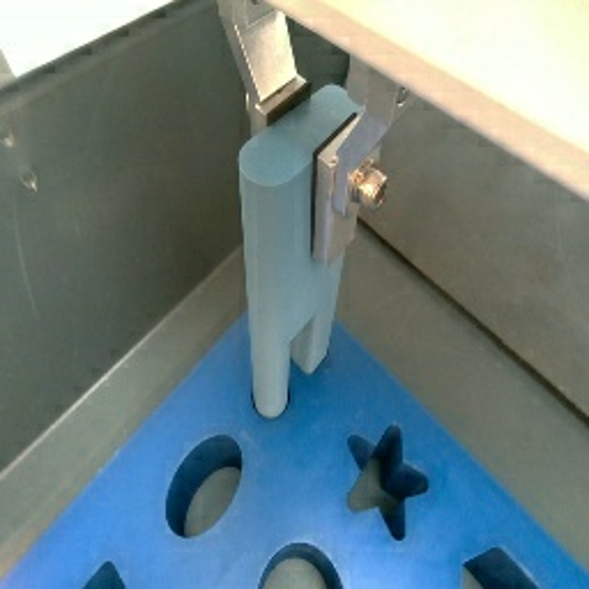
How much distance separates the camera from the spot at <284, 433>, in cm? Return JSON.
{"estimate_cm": 20.7}
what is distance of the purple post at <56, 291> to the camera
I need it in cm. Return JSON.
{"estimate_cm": null}
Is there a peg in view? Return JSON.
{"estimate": true}
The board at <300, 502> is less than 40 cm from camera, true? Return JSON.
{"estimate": true}
